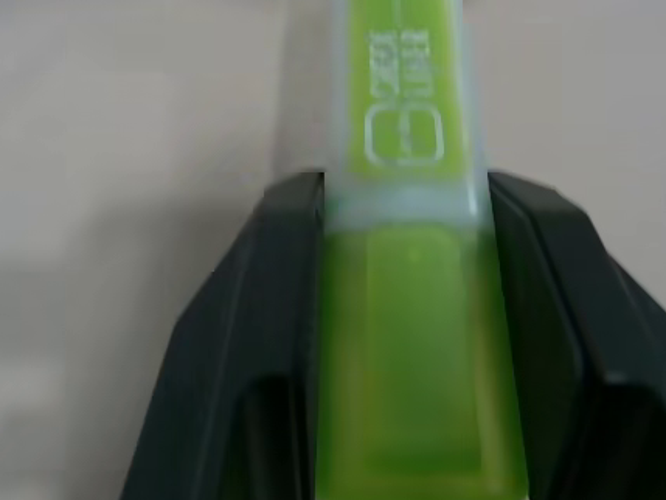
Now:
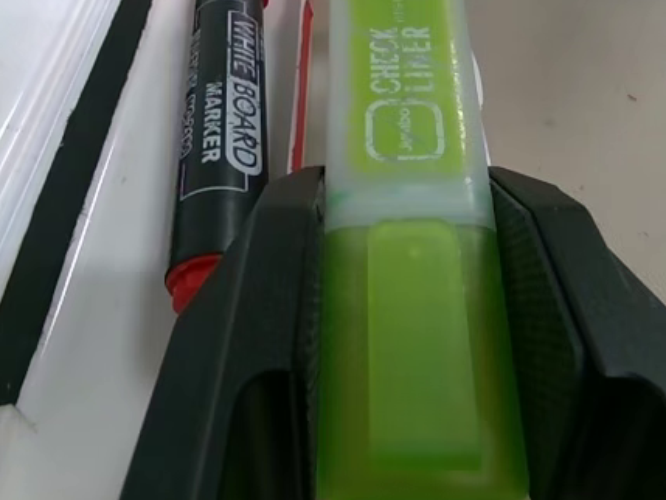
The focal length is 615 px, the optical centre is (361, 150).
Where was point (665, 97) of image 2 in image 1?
out of view
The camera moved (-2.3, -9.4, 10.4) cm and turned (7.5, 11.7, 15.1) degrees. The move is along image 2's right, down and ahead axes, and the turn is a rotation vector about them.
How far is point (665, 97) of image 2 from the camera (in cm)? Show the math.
Same point in image 1: out of view, so can't triangulate
Depth ≈ 15.7 cm
